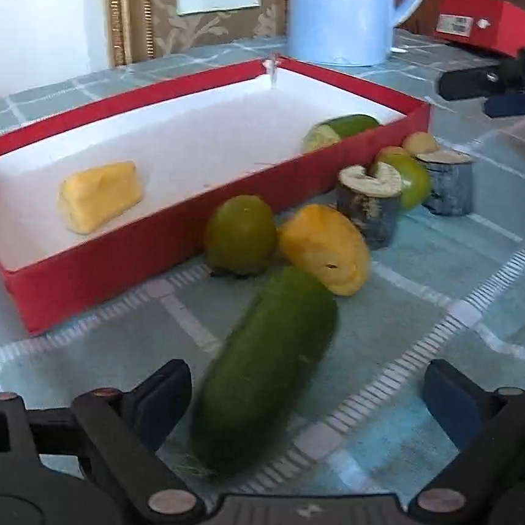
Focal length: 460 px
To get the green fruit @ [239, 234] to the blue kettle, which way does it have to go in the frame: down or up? up
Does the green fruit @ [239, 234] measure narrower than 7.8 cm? yes
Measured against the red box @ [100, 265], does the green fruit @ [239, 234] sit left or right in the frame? right
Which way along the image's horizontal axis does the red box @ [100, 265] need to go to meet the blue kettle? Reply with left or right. right
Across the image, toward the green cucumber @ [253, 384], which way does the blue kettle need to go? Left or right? left
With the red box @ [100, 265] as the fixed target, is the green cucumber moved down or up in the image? up
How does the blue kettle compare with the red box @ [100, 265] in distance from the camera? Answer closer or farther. farther
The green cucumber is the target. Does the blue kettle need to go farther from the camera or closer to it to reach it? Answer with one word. closer
